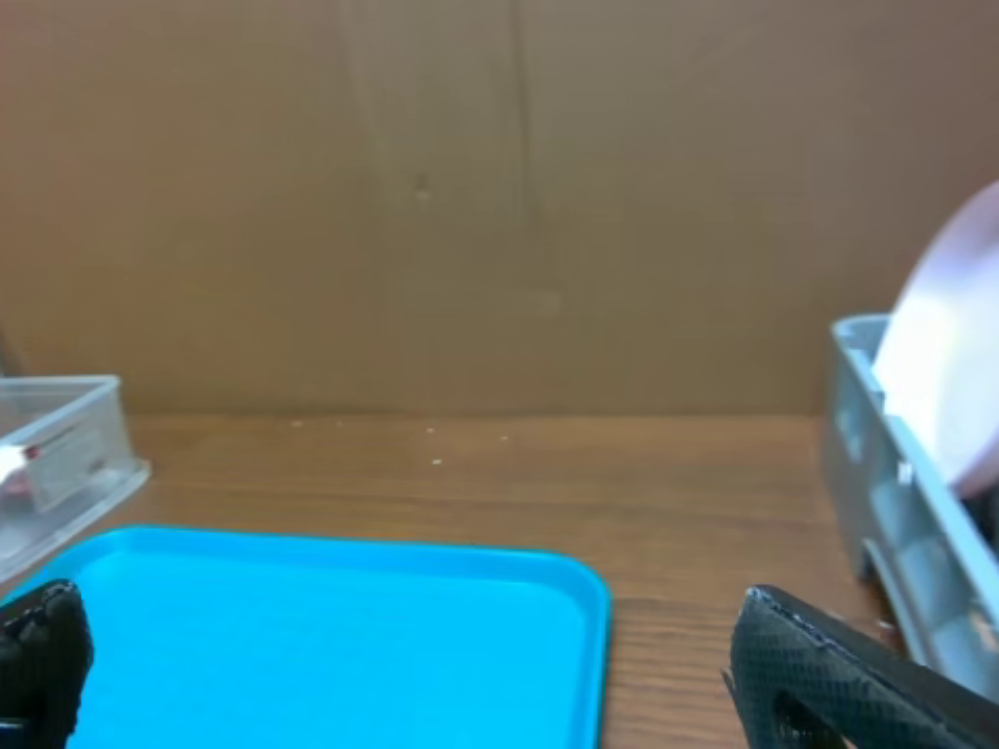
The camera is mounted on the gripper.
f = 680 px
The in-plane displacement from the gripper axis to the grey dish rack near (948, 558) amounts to 20.8 cm to the right and 10.2 cm down.
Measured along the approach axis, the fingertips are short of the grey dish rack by 13.5 cm.
